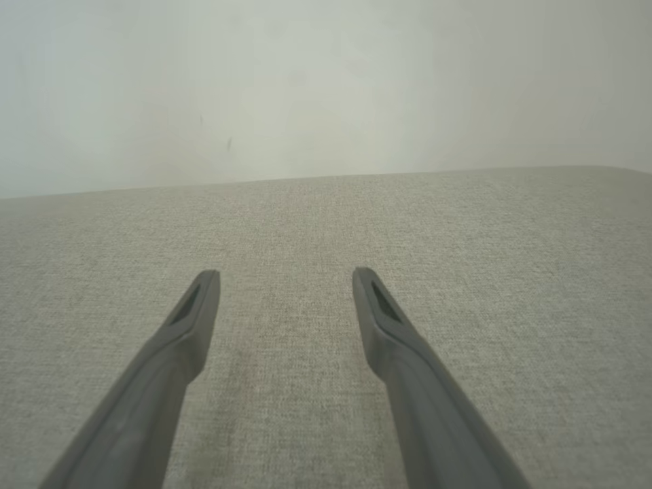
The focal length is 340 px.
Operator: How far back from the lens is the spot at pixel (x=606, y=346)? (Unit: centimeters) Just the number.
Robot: 14.0
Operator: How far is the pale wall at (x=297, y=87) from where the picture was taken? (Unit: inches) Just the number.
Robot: 17.4
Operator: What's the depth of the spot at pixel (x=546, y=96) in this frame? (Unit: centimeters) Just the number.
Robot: 45.0
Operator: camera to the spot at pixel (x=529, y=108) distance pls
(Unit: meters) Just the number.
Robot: 0.457
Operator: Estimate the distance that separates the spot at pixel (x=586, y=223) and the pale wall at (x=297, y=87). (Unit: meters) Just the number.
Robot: 0.351
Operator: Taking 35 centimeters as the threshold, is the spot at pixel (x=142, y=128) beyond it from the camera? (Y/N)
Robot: Y
